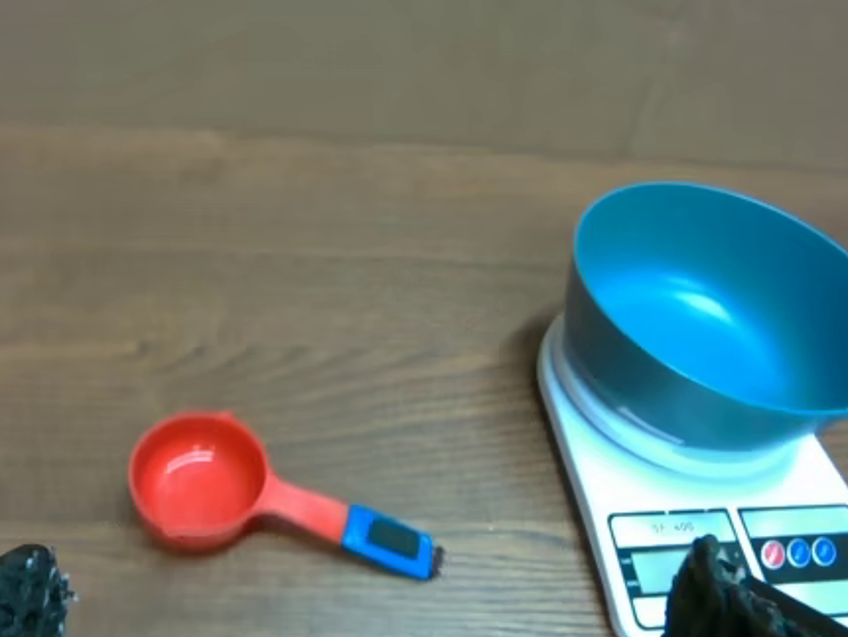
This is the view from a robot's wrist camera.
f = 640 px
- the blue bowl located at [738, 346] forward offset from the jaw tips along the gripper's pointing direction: 0.28m
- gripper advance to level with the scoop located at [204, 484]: 0.19m
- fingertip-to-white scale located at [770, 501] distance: 0.32m
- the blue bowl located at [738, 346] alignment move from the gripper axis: right by 0.22m, down by 0.09m
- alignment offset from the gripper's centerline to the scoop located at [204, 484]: left by 0.08m, down by 0.13m
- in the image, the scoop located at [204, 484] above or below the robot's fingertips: above
